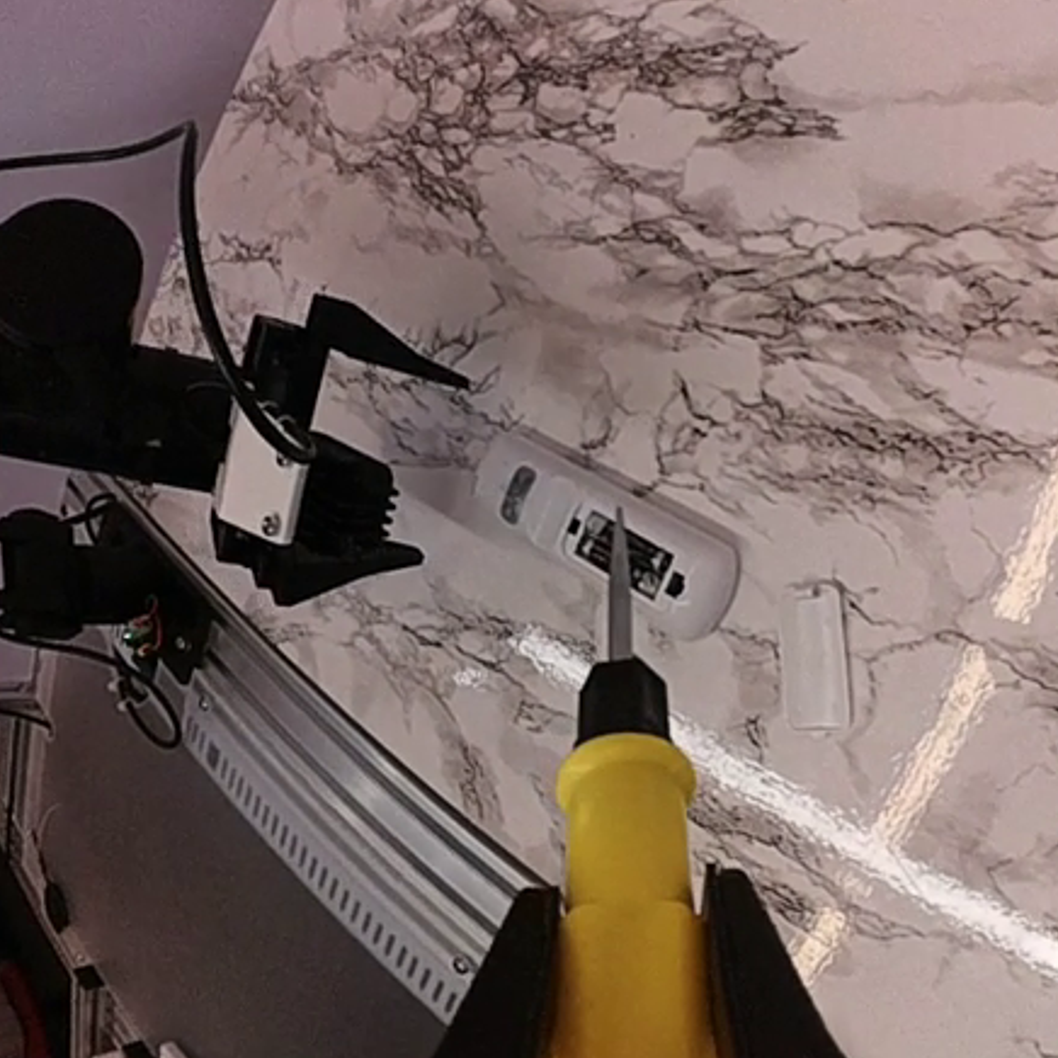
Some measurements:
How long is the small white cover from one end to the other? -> Around 0.060 m.
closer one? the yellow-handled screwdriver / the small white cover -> The yellow-handled screwdriver.
